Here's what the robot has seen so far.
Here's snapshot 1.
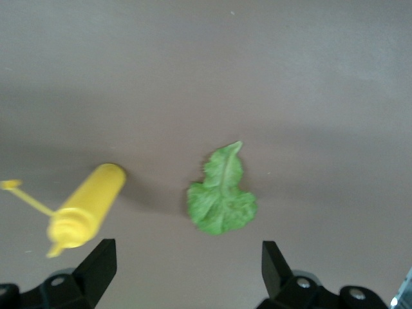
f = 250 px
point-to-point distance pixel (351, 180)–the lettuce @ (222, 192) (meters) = 0.228
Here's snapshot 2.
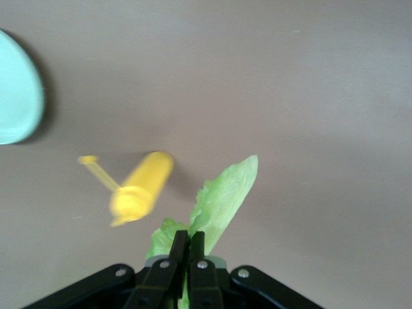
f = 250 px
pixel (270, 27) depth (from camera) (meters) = 0.358
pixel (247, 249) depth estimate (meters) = 0.498
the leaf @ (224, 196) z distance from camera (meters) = 0.191
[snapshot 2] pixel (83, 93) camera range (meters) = 0.416
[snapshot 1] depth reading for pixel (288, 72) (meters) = 0.365
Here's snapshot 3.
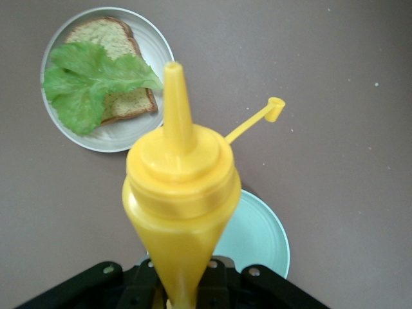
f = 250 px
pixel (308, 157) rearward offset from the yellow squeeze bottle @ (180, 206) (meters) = 0.267
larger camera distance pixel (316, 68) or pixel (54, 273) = pixel (54, 273)
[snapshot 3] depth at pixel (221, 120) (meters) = 0.357
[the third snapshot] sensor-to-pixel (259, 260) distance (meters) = 0.358
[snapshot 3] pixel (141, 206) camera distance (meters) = 0.084
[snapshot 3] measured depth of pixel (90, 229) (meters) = 0.392
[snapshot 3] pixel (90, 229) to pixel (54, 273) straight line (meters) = 0.102
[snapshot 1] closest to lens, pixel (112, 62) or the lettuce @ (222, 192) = pixel (112, 62)
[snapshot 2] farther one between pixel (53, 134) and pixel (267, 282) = pixel (53, 134)
